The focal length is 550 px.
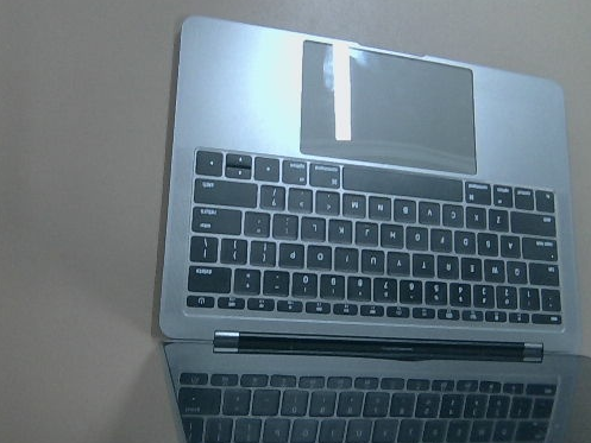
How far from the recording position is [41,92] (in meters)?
0.342

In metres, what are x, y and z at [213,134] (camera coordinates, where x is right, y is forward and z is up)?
(-0.054, 0.362, 0.057)

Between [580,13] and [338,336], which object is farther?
[580,13]

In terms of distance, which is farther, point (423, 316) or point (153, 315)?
point (423, 316)

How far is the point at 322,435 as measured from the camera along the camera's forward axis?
216 mm

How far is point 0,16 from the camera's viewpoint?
0.344m

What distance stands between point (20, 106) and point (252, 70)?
150mm

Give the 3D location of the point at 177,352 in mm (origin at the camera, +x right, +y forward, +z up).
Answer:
(-68, 315, -75)

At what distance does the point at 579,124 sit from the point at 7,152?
0.431m

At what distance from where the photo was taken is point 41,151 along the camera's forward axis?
0.336 m

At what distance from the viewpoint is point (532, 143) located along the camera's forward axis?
43.7 cm

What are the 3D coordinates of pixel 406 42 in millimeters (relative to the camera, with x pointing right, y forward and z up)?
(85, 429, 138)

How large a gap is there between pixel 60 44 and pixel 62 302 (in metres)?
0.165

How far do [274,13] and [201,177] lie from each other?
0.138m

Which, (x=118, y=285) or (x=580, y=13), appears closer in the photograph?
(x=118, y=285)

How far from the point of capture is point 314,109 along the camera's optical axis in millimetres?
387

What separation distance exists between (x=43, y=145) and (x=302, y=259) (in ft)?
0.582

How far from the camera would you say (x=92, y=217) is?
0.337m

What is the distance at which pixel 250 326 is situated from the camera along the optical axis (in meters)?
0.345

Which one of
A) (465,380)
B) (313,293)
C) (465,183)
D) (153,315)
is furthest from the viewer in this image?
(465,183)

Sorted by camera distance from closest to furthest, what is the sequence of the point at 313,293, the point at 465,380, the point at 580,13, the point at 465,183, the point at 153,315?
the point at 465,380 < the point at 153,315 < the point at 313,293 < the point at 465,183 < the point at 580,13

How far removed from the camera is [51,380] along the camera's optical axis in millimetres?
314

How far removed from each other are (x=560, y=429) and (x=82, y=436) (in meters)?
0.249
